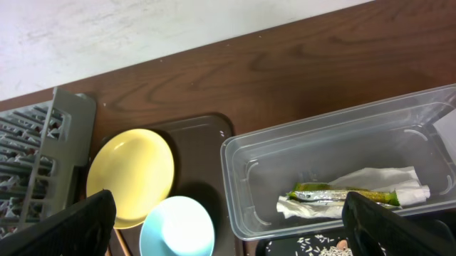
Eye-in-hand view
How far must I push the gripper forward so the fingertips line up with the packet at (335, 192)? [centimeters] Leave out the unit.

17.7

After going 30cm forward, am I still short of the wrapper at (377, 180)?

nope

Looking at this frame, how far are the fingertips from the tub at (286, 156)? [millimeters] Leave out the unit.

308

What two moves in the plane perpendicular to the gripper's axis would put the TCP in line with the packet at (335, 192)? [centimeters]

14.7 to the right, then 14.0 down

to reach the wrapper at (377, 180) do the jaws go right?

yep

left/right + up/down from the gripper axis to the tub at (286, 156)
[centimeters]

9.8 to the right, then 13.4 down

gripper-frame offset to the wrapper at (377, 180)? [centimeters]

21.1 to the right, then 13.1 down, then 19.1 forward

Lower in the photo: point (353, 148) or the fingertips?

the fingertips

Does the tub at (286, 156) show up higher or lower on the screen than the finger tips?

higher

